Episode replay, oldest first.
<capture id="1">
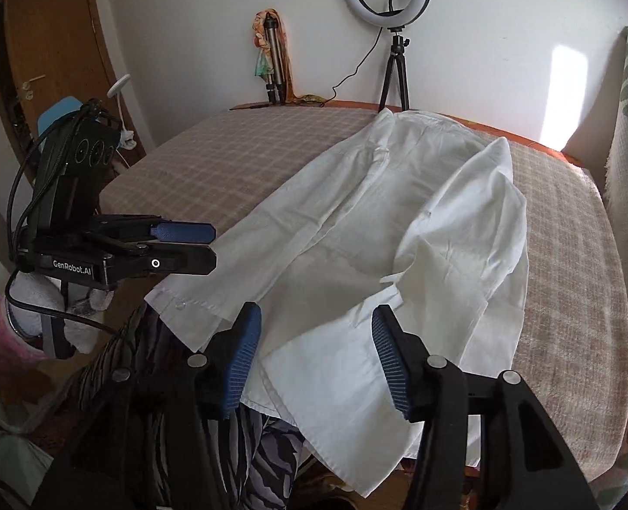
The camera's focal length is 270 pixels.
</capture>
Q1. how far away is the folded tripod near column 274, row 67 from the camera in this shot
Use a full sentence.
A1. Relative to the camera, the folded tripod near column 274, row 67 sits at a depth of 67.6 centimeters.

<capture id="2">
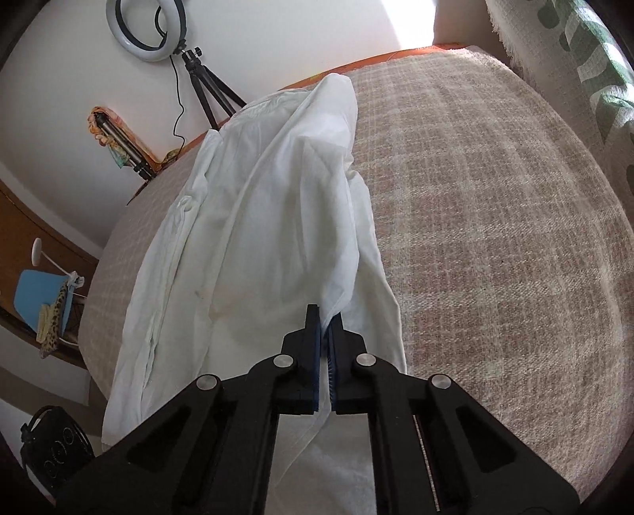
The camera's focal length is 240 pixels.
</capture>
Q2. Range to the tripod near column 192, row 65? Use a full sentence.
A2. Relative to the camera, the tripod near column 192, row 65 sits at a depth of 32.9 centimeters.

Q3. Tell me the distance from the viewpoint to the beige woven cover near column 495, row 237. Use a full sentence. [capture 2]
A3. The camera depth at the beige woven cover near column 495, row 237 is 11.8 centimeters.

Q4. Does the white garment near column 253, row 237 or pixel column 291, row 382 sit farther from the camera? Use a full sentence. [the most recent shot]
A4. Of the white garment near column 253, row 237 and pixel column 291, row 382, the one with the larger depth is the white garment near column 253, row 237.

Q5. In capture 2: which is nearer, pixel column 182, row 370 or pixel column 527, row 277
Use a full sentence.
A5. Of pixel column 182, row 370 and pixel column 527, row 277, the one in front from the camera's view is pixel column 527, row 277.

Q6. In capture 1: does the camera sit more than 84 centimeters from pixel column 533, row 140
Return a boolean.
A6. False

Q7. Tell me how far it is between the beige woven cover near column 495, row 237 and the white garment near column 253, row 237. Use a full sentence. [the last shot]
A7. The actual distance between the beige woven cover near column 495, row 237 and the white garment near column 253, row 237 is close to 15.3 centimeters.

